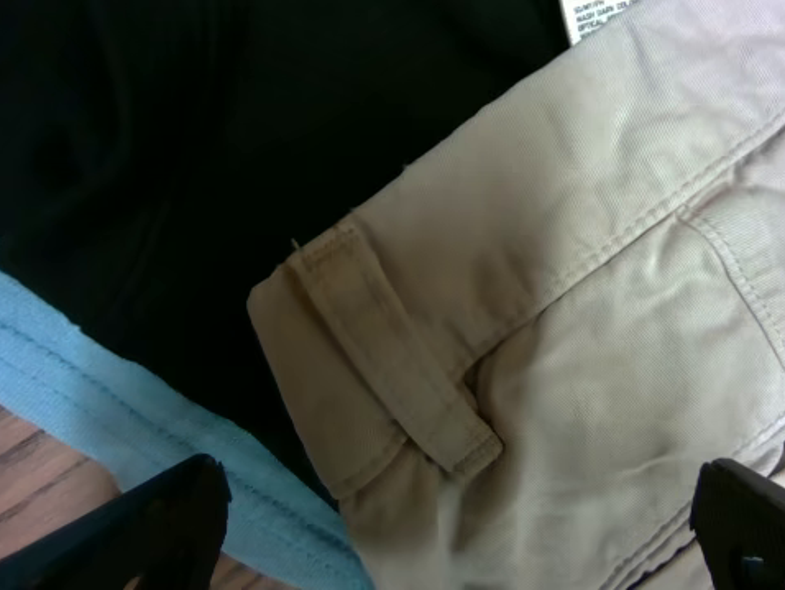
Query: The black garment near (174, 129) moves left: farther from gripper?
Result: yep
Query: Is the fabric near (619, 285) located left or right of the gripper in the camera view?
Result: right
Query: Which direction on screen, down or up, brings the fabric near (619, 285) to the black garment near (174, 129)?
Result: up
Query: Assess: does a 50 millimetres forward motion of the gripper take the fingertips past the black garment near (174, 129)?
Result: yep
